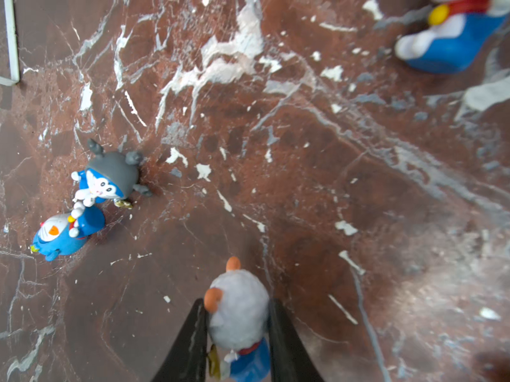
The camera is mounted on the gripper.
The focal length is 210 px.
Would it be wrong to say the grey-headed toy at <112, 175> is in the left half of the picture? -> no
Viewed in portrait after an anticlockwise quarter-turn, does the blue-headed toy at <66, 231> lie toward the top or bottom? -> bottom
If only the left half of the picture were kept, would the blue-headed toy at <66, 231> be cropped out? -> no
